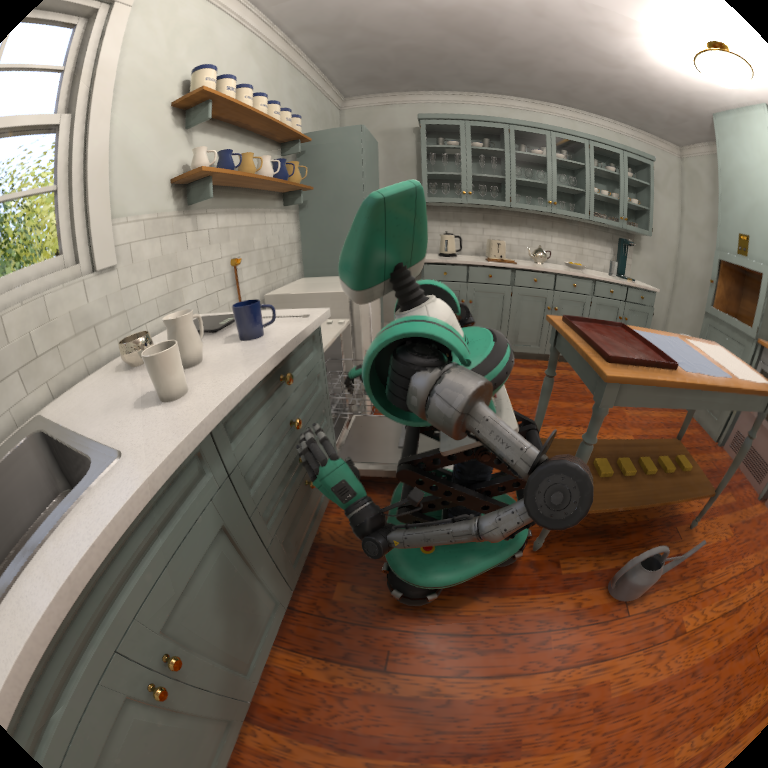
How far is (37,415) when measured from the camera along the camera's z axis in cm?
42.8

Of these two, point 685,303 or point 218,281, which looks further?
point 685,303

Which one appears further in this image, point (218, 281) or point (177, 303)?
point (218, 281)

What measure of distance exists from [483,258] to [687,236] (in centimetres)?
266.6

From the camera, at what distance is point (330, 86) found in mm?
1859

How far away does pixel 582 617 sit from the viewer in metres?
0.763

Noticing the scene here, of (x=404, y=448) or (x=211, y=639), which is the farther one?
(x=404, y=448)

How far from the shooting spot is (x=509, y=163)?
2.091 m

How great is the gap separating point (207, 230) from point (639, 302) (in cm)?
343.7

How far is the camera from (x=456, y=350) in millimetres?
468

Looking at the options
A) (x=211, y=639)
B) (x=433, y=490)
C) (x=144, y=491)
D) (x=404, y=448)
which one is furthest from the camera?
(x=404, y=448)

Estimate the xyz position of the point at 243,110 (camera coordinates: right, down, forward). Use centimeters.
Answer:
(-63.9, -124.4, 91.1)

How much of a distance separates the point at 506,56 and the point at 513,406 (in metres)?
2.747

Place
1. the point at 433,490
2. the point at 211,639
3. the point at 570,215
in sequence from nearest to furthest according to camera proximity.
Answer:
the point at 211,639 → the point at 433,490 → the point at 570,215

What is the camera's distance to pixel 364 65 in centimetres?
155.3

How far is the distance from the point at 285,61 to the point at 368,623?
3.175 meters

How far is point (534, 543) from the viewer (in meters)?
1.070

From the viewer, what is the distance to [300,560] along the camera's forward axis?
0.923m

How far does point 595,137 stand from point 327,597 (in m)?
3.847

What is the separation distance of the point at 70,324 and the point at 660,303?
15.782 ft

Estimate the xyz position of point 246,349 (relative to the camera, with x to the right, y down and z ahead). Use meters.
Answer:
(-0.339, -0.085, 0.709)

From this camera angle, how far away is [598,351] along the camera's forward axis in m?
0.754

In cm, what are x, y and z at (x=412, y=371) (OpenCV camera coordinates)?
(4.3, -1.9, 46.7)
